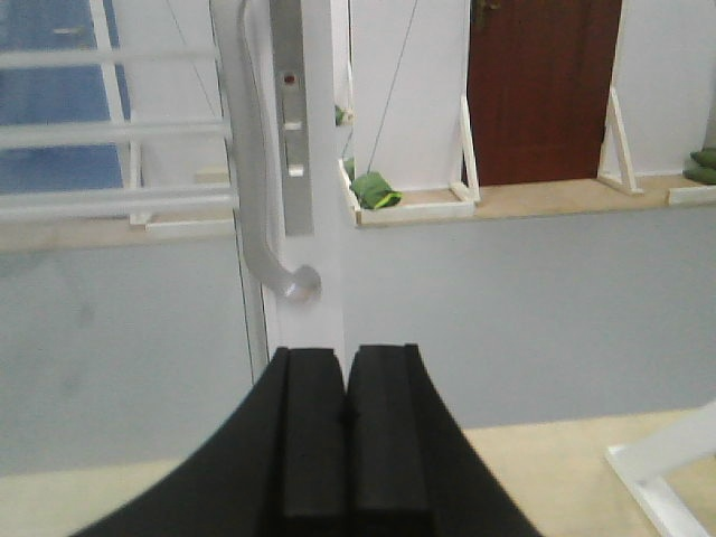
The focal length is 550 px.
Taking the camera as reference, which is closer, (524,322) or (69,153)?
(69,153)

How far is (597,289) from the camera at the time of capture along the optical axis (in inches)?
83.59

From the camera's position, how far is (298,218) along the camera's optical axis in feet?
1.634

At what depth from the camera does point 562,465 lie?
1267mm

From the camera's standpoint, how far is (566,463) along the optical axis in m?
1.274

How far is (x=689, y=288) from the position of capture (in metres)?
2.107

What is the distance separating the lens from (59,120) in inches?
19.43

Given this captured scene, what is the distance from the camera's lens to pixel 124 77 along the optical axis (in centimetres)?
48.3

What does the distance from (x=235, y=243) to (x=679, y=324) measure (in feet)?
6.025

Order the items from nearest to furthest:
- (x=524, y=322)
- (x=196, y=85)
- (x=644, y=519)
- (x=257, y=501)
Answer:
(x=257, y=501)
(x=196, y=85)
(x=644, y=519)
(x=524, y=322)

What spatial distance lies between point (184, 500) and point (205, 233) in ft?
1.537

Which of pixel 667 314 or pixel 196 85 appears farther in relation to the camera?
pixel 667 314

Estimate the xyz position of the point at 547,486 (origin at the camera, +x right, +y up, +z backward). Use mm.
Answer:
(440, -527, -1215)

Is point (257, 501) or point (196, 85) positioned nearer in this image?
point (257, 501)

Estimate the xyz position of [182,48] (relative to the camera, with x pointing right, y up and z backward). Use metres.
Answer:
(-0.139, 0.167, -0.473)

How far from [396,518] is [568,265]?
244.9cm

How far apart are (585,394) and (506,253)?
3.338 feet

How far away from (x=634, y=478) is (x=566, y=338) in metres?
0.662

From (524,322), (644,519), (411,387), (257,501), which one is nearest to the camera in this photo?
(257,501)

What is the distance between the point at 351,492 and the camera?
7.6 cm

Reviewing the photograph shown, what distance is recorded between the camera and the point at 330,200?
0.502 metres

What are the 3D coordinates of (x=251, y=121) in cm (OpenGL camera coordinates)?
(-7.8, 10.2, -45.4)
